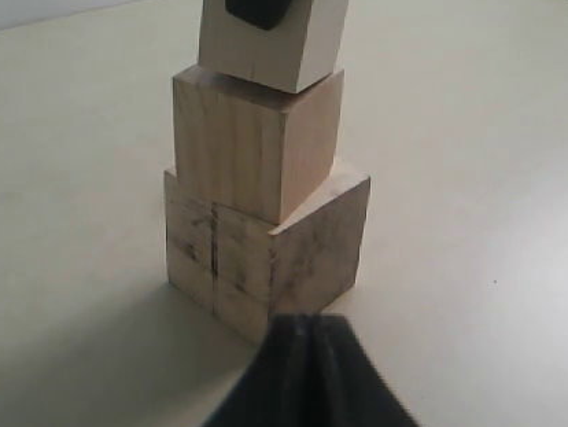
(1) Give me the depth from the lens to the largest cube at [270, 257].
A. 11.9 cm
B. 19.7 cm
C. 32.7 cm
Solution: C. 32.7 cm
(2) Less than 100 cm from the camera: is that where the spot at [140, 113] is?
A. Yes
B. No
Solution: A. Yes
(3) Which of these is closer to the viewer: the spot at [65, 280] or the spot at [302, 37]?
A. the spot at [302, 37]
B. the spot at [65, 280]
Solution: A. the spot at [302, 37]
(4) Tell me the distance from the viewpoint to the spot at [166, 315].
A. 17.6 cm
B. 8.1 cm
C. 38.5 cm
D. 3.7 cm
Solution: C. 38.5 cm
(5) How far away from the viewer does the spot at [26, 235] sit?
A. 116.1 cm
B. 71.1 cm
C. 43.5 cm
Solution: C. 43.5 cm
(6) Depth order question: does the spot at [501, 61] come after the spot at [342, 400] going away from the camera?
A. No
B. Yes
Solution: B. Yes
